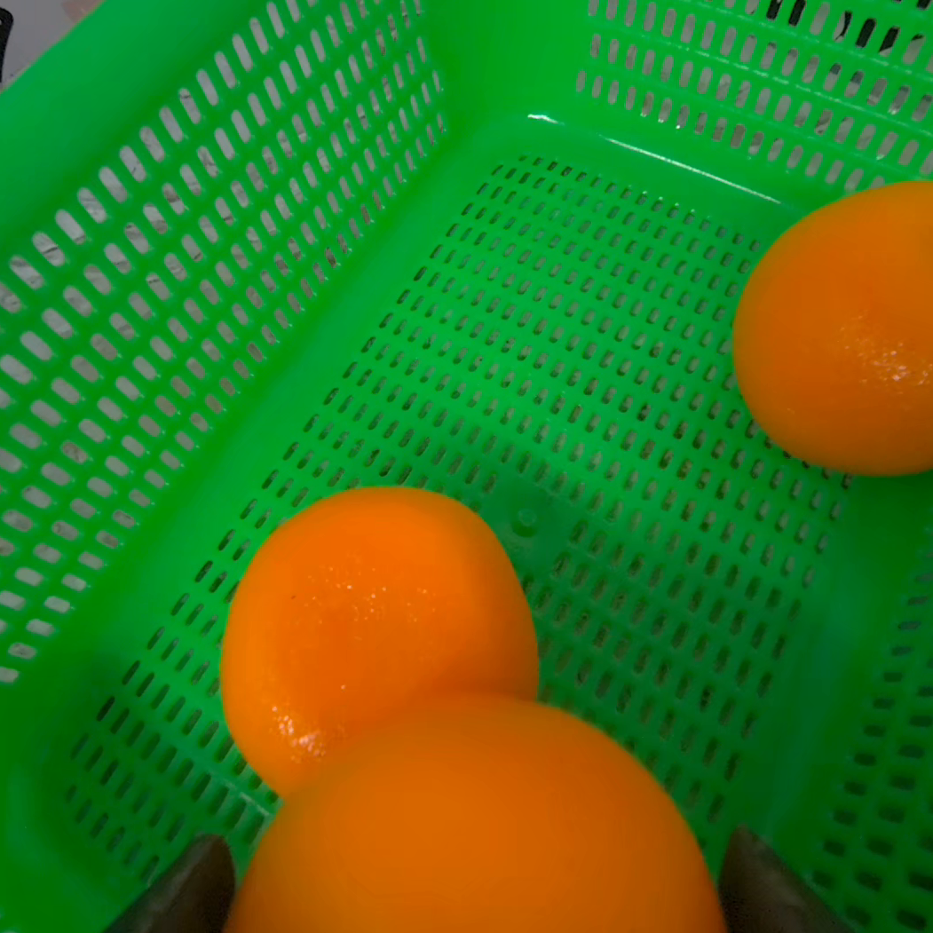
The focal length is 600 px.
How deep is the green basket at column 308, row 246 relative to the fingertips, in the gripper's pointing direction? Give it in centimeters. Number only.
15.9

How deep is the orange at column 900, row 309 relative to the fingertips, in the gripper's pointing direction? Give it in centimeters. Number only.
8.8

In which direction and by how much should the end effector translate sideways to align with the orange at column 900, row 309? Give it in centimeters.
10.1 to the right

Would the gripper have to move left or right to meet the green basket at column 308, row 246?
left

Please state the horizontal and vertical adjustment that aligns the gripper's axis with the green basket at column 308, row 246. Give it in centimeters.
5.9 to the left / 7.6 up

